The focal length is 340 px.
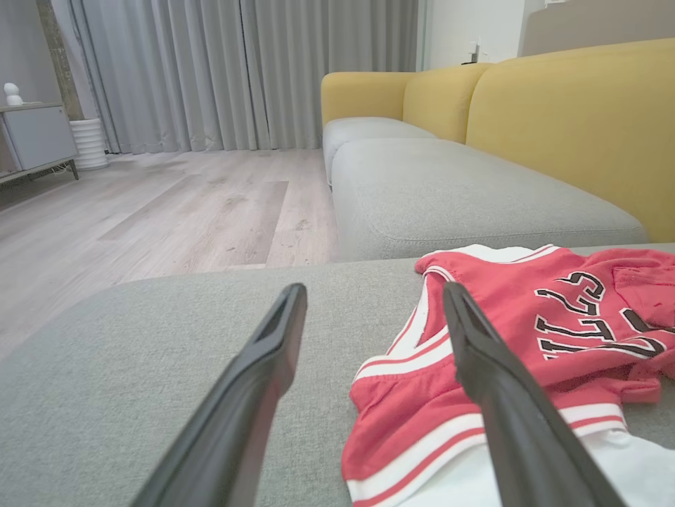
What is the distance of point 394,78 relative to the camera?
2.581 m

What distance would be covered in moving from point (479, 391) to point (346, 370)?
0.552 feet

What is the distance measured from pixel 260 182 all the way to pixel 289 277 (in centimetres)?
205.8

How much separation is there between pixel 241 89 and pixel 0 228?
2.299m

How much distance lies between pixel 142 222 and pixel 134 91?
229.8 centimetres

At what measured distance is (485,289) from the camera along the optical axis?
0.289 metres

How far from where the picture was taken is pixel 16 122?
79.93 inches

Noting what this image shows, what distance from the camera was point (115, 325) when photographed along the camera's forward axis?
32.5 centimetres

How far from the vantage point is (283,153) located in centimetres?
330.1

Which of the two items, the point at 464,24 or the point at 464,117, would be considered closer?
the point at 464,117

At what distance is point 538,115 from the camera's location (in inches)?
39.24

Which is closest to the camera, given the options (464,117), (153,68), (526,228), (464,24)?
(526,228)

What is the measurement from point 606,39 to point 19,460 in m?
1.650

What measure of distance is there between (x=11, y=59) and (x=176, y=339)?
126.76 inches

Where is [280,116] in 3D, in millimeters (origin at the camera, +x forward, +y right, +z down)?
(3493, -550, -1341)

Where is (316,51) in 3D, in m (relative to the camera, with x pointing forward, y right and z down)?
(3.279, -0.191, -1.873)

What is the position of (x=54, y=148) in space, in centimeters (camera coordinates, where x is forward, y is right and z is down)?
(230.9, -177.5, -66.1)

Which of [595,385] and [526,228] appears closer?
[595,385]

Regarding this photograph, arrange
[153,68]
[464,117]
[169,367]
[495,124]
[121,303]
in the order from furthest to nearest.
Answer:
[153,68]
[464,117]
[495,124]
[121,303]
[169,367]

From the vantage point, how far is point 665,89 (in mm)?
594

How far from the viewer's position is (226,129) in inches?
138.47

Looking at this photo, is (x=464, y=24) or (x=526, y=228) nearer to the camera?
(x=526, y=228)

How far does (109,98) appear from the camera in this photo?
333.9 cm
